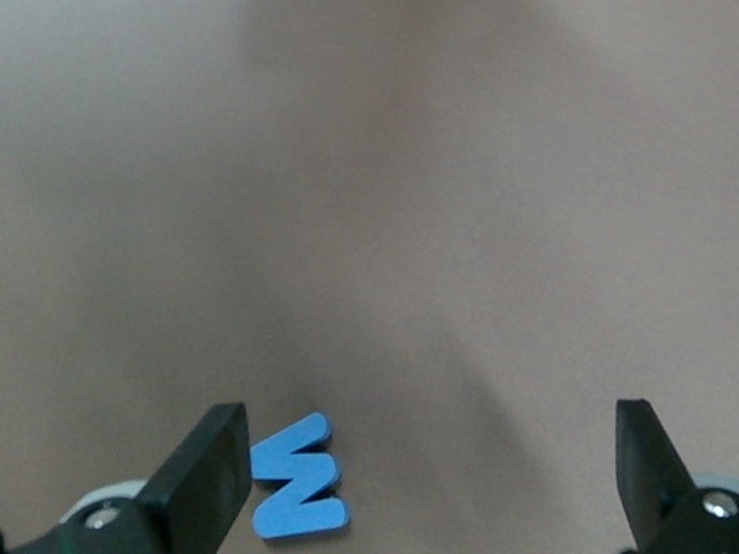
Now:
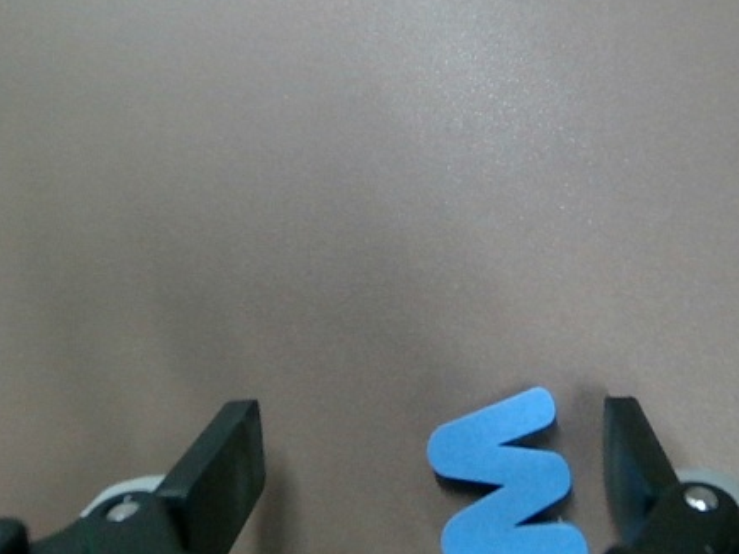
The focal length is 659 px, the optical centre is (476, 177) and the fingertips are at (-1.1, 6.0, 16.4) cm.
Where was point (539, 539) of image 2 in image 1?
[316, 510]
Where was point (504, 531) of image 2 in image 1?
[292, 508]
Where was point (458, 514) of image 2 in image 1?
[265, 501]
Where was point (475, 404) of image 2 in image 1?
[276, 428]
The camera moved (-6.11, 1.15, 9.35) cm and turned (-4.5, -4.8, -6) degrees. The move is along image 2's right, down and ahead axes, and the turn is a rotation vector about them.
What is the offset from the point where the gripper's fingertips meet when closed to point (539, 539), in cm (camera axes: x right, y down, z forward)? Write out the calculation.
Same point in image 1: (316, 510)
Lens distortion: small
Without the rotation = (316, 510) rotated by (4.5, 4.8, 6) degrees = (348, 428)
Parallax in x = 348 - 539 = -191 px
Pixels from centre = 348 - 476 = -128 px
Depth = (focal length * move right - pixels from centre * move ahead) / parallax = (659 * (-6.11) - (-128) * 9.35) / (-191) = (-4026.49 - (-1196.8)) / (-191) = -2829.69 / (-191) = 14.8 cm
Right of the camera = (x - centre x) * depth / focal length = (539 - 476) * 14.8 / 659 = 1.4 cm
Down from the camera = (y - centre y) * depth / focal length = (539 - 177) * 14.8 / 659 = 8.1 cm
From the fingertips = (right, down, depth) - fingertips = (1.4, 8.1, 14.8) - (-1.1, 6.0, 16.4) = (2.5, 2.1, -1.6) cm
Is that point where the fingertips would close? no
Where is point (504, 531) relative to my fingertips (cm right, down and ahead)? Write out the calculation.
Same point in image 1: (292, 508)
Lens distortion: small
Without the rotation = (292, 508) rotated by (4.5, 4.8, 6) degrees = (326, 423)
Parallax in x = 326 - 504 = -178 px
Pixels from centre = 326 - 476 = -150 px
Depth = (focal length * move right - pixels from centre * move ahead) / parallax = (659 * (-6.11) - (-150) * 9.35) / (-178) = (-4026.49 - (-1402.5)) / (-178) = -2623.99 / (-178) = 14.7 cm
Right of the camera = (x - centre x) * depth / focal length = (504 - 476) * 14.7 / 659 = 0.6 cm
Down from the camera = (y - centre y) * depth / focal length = (531 - 177) * 14.7 / 659 = 7.9 cm
From the fingertips = (right, down, depth) - fingertips = (0.6, 7.9, 14.7) - (-1.1, 6.0, 16.4) = (1.7, 1.9, -1.7) cm
Is that point where the fingertips would close? no
